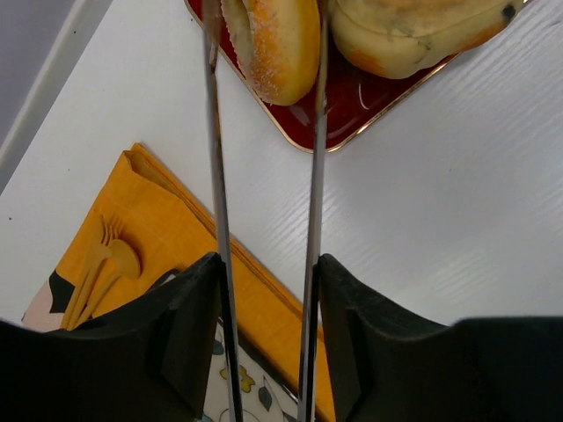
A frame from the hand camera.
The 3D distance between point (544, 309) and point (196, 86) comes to 29.3 centimeters.
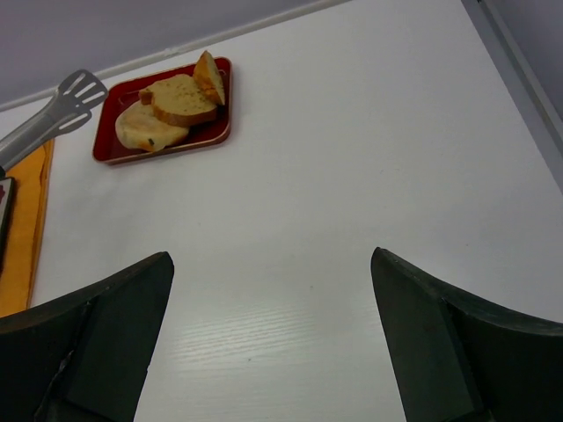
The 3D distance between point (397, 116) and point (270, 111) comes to 18.1 centimeters.
